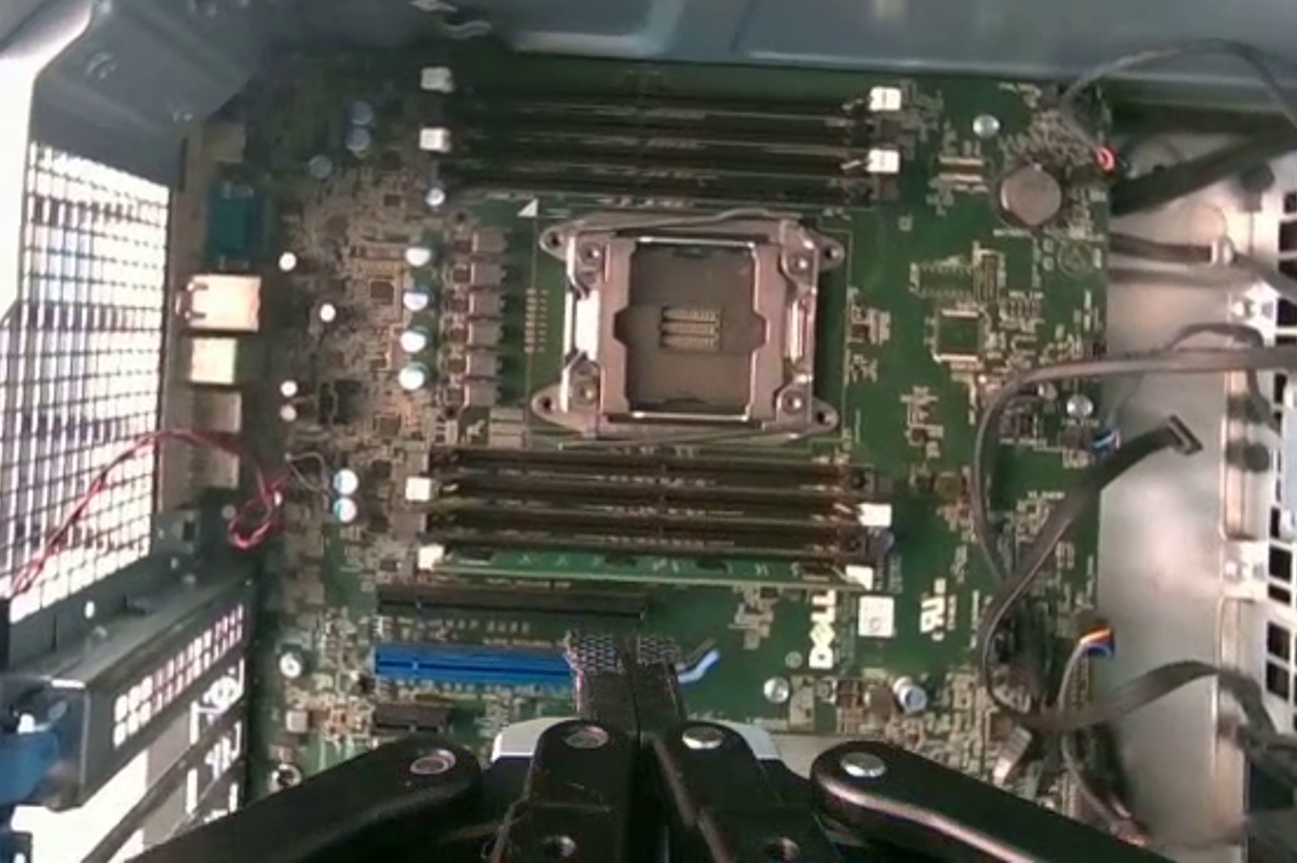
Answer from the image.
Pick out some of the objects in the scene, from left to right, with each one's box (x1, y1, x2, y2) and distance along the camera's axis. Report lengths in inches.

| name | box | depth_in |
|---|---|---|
| green circuit board | [206, 52, 1107, 788] | 12.3 |
| blue expansion slot | [373, 643, 572, 689] | 12.0 |
| black RAM slot | [378, 584, 650, 621] | 12.0 |
| black RAM slot | [427, 528, 877, 565] | 12.3 |
| black RAM slot | [429, 448, 884, 495] | 12.1 |
| black RAM slot | [441, 474, 856, 516] | 12.3 |
| black RAM slot | [443, 162, 882, 209] | 12.5 |
| black RAM slot | [446, 138, 870, 190] | 12.4 |
| black cable | [976, 417, 1198, 715] | 11.4 |

